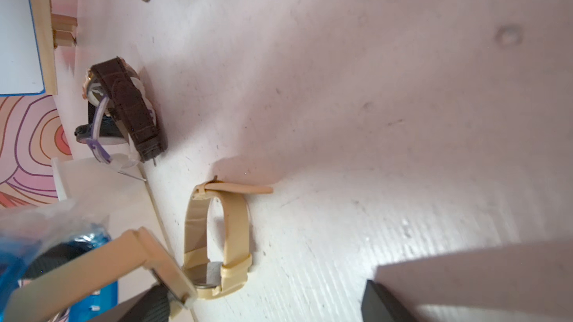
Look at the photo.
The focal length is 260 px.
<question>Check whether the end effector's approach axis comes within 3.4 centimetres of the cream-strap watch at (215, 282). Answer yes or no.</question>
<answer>no</answer>
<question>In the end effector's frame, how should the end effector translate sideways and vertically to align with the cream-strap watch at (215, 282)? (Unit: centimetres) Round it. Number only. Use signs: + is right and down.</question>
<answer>-3, 4</answer>
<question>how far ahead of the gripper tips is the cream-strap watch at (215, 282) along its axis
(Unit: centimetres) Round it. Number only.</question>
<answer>4</answer>
